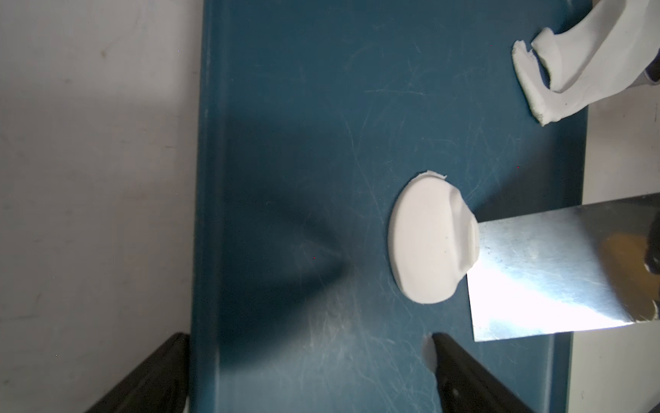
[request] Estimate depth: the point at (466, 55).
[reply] About 15.1 cm
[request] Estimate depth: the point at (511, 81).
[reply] About 17.2 cm
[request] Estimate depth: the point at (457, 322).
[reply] About 16.1 cm
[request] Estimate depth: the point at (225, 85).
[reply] About 9.2 cm
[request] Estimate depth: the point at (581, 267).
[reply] About 15.1 cm
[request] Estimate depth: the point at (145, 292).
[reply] About 9.1 cm
